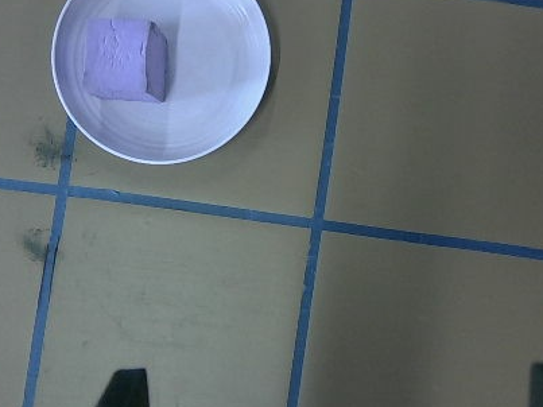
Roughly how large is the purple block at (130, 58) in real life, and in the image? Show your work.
True size ≈ 7.1 cm
Edges: (85, 56), (165, 61)
Size in pixels = √((165 - 85)² + (61 - 56)²) = 80 px
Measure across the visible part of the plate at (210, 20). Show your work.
True size ≈ 19.9 cm
Edges: (51, 55), (270, 55)
Size in pixels = 270 - 51 = 219 px
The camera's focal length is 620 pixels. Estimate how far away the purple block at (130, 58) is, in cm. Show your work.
Depth = focal length × true size / size in pixels = 620 × 7.1 / 80 = 55.0 cm
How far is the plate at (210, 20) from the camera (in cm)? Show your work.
Depth = focal length × true size / size in pixels = 620 × 19.9 / 219 = 56.3 cm
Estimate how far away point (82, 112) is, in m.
0.57
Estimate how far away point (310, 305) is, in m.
0.58
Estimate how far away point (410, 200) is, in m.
0.59
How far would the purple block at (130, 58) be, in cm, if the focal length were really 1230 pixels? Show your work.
Depth = focal length × true size / size in pixels = 1230 × 7.1 / 80 = 109.2 cm
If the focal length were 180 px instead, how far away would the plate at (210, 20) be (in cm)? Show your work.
Depth = focal length × true size / size in pixels = 180 × 19.9 / 219 = 16.4 cm
